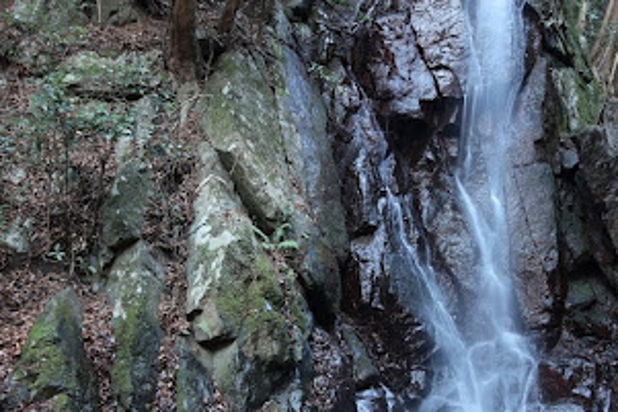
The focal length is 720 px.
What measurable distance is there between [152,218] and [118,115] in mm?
1463

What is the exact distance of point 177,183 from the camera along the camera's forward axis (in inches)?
374

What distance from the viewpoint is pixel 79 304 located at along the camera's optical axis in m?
8.17

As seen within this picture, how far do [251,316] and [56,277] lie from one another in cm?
250

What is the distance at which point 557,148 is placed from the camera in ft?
41.6

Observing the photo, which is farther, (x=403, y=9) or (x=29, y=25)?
(x=403, y=9)

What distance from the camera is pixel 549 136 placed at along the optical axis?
1292 centimetres

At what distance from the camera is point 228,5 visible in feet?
36.2

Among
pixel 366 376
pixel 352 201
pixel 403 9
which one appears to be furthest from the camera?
pixel 403 9

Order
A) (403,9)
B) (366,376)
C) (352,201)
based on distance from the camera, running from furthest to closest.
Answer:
(403,9)
(352,201)
(366,376)

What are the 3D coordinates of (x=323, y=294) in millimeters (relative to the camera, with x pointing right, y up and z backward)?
(190, -1166, -9233)

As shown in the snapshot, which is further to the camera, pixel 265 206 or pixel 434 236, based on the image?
pixel 434 236

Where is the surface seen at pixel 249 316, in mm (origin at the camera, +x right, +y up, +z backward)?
(-663, -1261, -7980)

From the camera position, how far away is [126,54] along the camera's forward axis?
11.0 m

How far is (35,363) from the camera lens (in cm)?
719

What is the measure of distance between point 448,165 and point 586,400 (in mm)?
4633

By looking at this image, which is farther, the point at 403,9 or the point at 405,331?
the point at 403,9

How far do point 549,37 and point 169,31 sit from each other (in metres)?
7.48

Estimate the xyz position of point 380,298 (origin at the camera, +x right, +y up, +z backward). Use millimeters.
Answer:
(1075, -1402, -10601)

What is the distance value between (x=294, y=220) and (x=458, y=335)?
3.54 meters

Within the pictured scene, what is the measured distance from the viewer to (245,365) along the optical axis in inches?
305

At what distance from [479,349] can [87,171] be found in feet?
20.8

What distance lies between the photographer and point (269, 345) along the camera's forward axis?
7.85 metres
